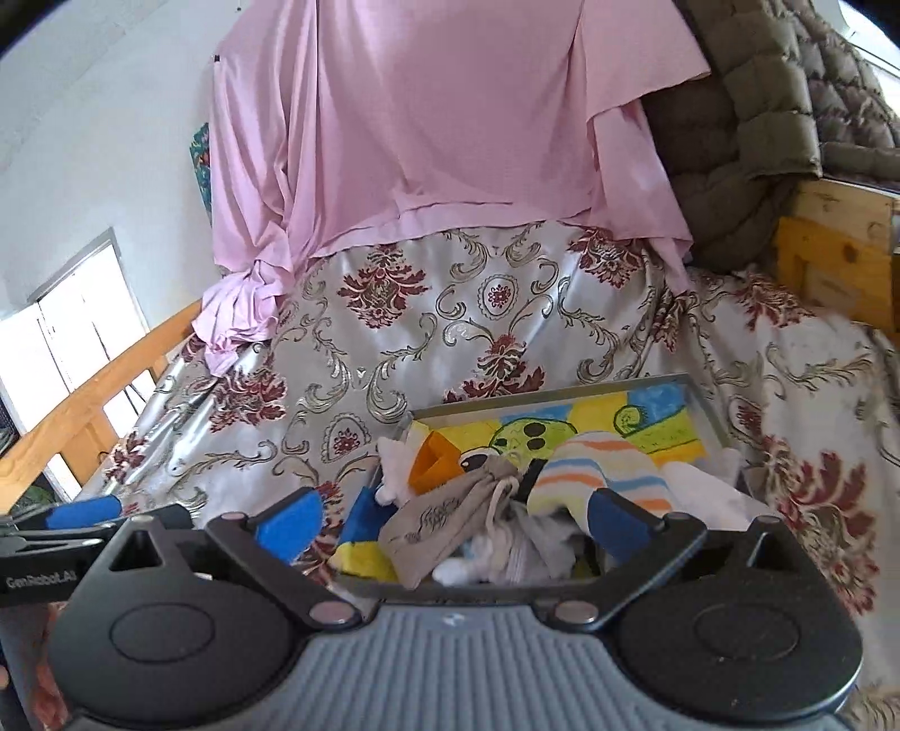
> In this photo, with respect to the grey drawstring pouch, does the striped sock appear left or right?
Right.
> Would a person carrying the grey drawstring pouch over to the painted tray located at column 710, row 414 have to move it toward the right or the left side of the photo?
Right.
